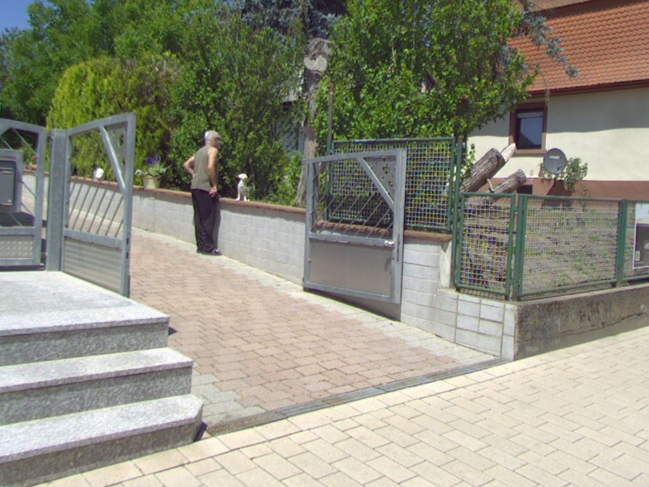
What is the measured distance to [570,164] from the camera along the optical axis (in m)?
21.0

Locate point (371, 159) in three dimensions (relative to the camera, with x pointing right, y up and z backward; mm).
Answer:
(477, 826, -6562)

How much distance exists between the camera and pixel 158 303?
233 inches

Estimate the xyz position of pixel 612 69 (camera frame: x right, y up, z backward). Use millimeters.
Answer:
(8932, 5192, -19960)

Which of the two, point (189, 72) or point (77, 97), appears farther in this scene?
point (77, 97)

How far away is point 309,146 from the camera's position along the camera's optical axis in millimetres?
8312

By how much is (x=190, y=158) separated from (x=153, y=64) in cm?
338

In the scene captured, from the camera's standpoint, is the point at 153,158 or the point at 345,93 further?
the point at 153,158

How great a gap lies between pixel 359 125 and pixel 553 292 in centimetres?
257

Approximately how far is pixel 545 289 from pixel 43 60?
32.8m

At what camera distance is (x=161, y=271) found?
7.18m

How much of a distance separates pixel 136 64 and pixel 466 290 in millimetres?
7858

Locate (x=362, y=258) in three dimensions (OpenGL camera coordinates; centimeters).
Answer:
(39, -14, -666)

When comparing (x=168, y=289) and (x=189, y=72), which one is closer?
(x=168, y=289)

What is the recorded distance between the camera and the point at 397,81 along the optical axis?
6.93 meters

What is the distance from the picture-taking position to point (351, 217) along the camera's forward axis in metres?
6.99

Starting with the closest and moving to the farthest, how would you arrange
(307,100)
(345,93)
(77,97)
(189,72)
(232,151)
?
1. (345,93)
2. (307,100)
3. (232,151)
4. (189,72)
5. (77,97)

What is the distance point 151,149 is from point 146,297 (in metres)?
5.27

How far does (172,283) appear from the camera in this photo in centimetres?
676

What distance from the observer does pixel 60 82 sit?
522 inches

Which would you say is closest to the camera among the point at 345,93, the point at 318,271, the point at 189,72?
the point at 318,271

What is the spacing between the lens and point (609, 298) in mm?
6527

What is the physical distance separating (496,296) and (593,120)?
17196 millimetres
